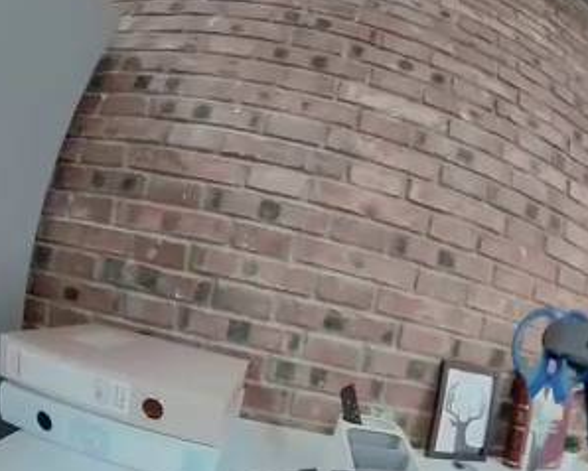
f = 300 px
Looking through the camera, the point at 549,91 is about 68.1 cm away.
The distance between the lens and the point at 243,229 is 58.0 cm.
The distance between the lens and the point at 261,464 is 34.8 cm.
Looking through the camera, the point at 569,412 is about 44.0 cm away.
For the point at 202,438 versus the point at 190,105, closer to the camera is the point at 202,438.
Measured from the camera, the point at 573,422 is 48.5 cm away.
The 3D distance between the point at 261,464 and the point at 243,229 comes to 41.3 cm.
The actual distance between the point at 573,422 and the point at 569,412 is close to 13.6 cm.
